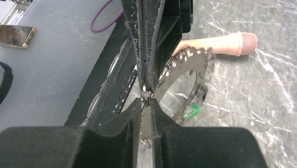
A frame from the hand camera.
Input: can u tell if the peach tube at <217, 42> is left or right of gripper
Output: right
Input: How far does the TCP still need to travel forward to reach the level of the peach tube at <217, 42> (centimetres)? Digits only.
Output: 18.3
